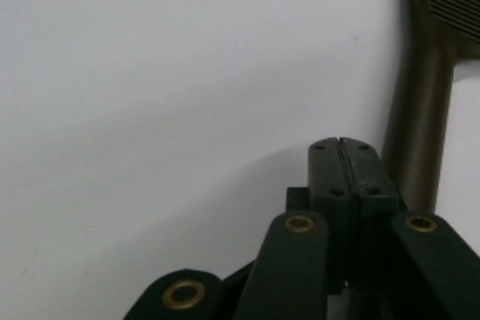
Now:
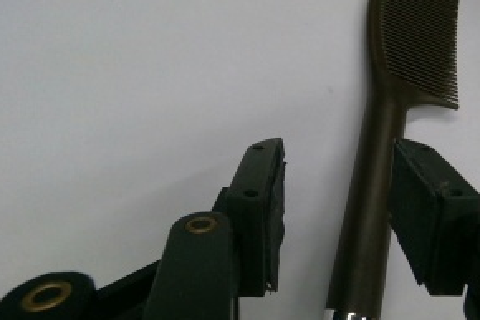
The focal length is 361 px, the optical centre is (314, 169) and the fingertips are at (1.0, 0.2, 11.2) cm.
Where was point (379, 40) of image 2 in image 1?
out of view
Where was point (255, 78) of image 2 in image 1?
[261, 22]
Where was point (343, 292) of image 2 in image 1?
[372, 304]
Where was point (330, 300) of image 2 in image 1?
[351, 311]
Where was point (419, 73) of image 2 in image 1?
[470, 20]
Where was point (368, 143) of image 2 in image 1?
[405, 106]
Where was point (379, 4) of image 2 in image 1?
out of view
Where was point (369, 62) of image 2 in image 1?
[407, 2]
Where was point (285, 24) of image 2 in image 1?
out of view
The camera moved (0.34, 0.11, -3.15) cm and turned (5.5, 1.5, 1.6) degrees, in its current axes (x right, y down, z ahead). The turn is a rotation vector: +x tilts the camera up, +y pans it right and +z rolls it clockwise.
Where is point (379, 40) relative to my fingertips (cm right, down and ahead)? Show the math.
In image 1: out of view, so can't triangulate
Estimated depth ≈ 17.8 cm
Right of the camera = (x - centre x) · depth / focal length = (379 - 314) · 17.8 / 361 = 3.2 cm
Down from the camera = (y - centre y) · depth / focal length = (40 - 169) · 17.8 / 361 = -6.4 cm
Offset = (right, down, depth) - fingertips = (3.2, -6.4, 17.8) - (1.0, 0.2, 11.2) = (2.2, -6.6, 6.6) cm
Between the fingers? no
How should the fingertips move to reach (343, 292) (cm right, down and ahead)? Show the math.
In image 1: (372, 304)
Lens distortion: small
With the camera's turn undone = (372, 304) rotated by (-5.5, -1.5, -1.6) degrees = (369, 343)
Shift in y = 343 - 292 = 51 px
Pixels from centre = 343 - 169 = 174 px
Depth = (focal length · move down - pixels from centre · move ahead) / shift = (361 · 0.11 - 174 · (-3.15)) / 51 = (39.71 - (-548.1)) / 51 = 587.81 / 51 = 11.5 cm
Right of the camera = (x - centre x) · depth / focal length = (343 - 314) · 11.5 / 361 = 0.9 cm
Down from the camera = (y - centre y) · depth / focal length = (292 - 169) · 11.5 / 361 = 3.9 cm
Offset = (right, down, depth) - fingertips = (0.9, 3.9, 11.5) - (1.0, 0.2, 11.2) = (-0.1, 3.7, 0.3) cm
Between the fingers? no
